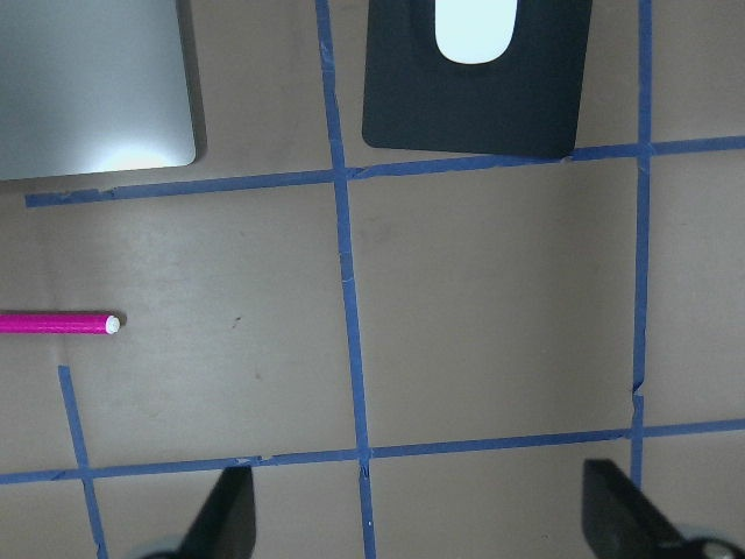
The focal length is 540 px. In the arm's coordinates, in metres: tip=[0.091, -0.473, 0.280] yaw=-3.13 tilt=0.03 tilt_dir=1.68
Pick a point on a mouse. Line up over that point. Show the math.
Mouse: at (474, 29)
Where the gripper would land: (391, 304)
Offset right in the picture ≈ 0.064 m
Offset up in the picture ≈ 0.204 m
Picture right, in the arm's axes = (cos(yaw), sin(yaw)) = (cos(-3.13), sin(-3.13)) = (-1.000, -0.012)
Picture up, in the arm's axes = (-sin(yaw), cos(yaw)) = (0.012, -1.000)
Move = offset right × picture right + offset up × picture up = 0.064 × (-1.000, -0.012) + 0.204 × (0.012, -1.000) = (-0.062, -0.205) m
Goal = tip + move = (0.091, -0.473) + (-0.062, -0.205) = (0.029, -0.678) m
Length of the move = √((-0.062)² + (-0.205)²) = 0.214 m
Lined up before moving (within 0.02 m)? 0.214 ≥ 0.02, so no
